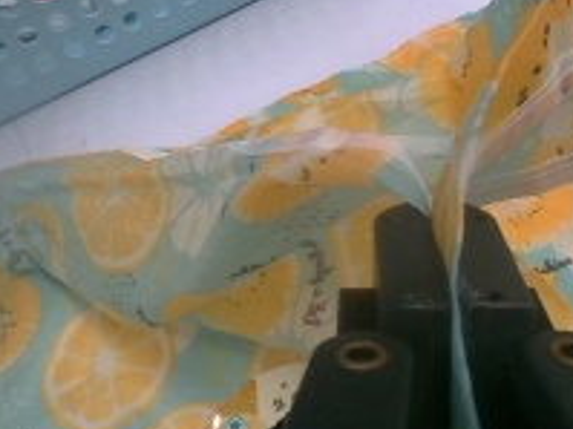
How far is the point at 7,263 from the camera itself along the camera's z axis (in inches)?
10.05

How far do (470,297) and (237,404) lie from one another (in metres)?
0.14

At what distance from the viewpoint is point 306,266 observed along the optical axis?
0.20 meters

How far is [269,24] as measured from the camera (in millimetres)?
327

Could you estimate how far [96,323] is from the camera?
24.2 cm

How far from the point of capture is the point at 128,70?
0.33m

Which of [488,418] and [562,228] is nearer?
[488,418]

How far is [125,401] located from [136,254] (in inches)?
1.97

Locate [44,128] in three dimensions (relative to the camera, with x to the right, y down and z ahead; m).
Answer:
(-0.113, -0.041, 0.315)

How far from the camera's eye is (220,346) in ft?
0.74

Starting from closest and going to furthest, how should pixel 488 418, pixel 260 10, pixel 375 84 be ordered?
1. pixel 488 418
2. pixel 375 84
3. pixel 260 10

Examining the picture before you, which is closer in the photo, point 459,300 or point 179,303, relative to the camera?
point 459,300

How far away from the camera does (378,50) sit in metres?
0.30

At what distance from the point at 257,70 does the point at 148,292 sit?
0.440 feet

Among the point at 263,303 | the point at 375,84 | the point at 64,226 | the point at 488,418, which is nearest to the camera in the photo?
the point at 488,418

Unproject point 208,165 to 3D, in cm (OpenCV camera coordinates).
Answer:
(-2.3, -1.5, 19.6)

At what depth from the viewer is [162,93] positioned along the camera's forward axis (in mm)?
313

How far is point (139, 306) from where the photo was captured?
0.23 meters

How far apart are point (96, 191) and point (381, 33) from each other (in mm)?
162

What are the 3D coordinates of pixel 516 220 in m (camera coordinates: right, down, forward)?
(0.086, 0.002, 0.224)

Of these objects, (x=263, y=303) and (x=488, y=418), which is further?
(x=263, y=303)

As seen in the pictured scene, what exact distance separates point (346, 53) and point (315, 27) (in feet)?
0.09

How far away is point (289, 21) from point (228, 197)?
16.3cm
